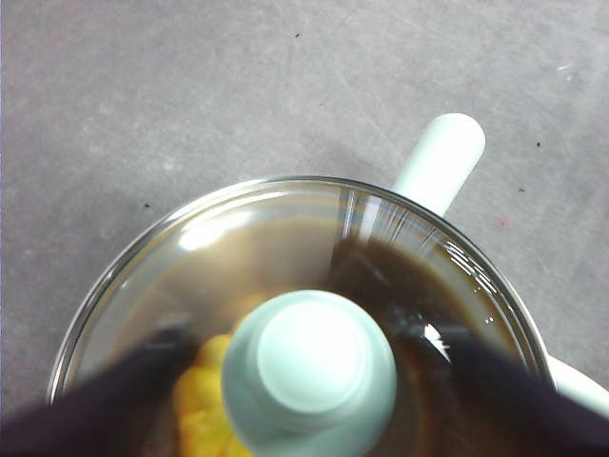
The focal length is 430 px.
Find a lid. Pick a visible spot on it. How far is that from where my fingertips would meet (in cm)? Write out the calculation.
Where the fingertips would meet: at (315, 332), depth ≈ 12.3 cm
Lid: at (390, 270), depth ≈ 15.6 cm
Forward = object depth − fingertip depth = 15.6 − 12.3 = 3.3 cm
Right of the fingertips ≈ 2.8 cm
Down from the fingertips ≈ -1.5 cm
Straight-line distance = √(forward² + right² + down²) = √(3.3² + 2.8² + (-1.5)²) = 4.6 cm
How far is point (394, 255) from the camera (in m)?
0.16
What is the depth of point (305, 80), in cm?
39.2
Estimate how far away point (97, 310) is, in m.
0.14
